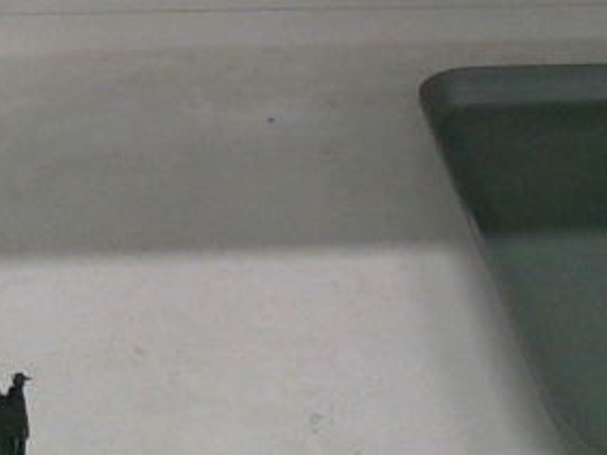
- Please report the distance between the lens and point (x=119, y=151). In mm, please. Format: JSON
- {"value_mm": 402}
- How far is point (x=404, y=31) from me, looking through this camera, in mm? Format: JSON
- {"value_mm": 516}
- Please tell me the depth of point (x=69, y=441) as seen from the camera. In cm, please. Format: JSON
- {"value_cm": 24.7}
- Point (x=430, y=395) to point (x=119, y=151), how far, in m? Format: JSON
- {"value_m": 0.205}
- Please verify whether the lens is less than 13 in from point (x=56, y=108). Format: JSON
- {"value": false}
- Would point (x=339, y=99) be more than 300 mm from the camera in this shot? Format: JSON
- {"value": true}
